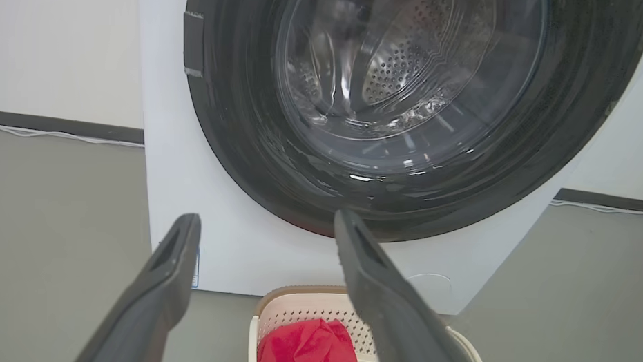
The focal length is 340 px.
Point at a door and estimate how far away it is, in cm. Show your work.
Pixel: (226, 113)
Edge pixels: (190, 87), (625, 87)
Size in pixels = 625 - 190 = 435 px
True size ≈ 50.4 cm
Distance = focal length × true size / size in pixels = 340 × 50.4 / 435 = 39.4 cm
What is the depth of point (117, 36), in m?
0.868
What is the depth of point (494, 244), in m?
0.567
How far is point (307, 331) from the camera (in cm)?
52.4
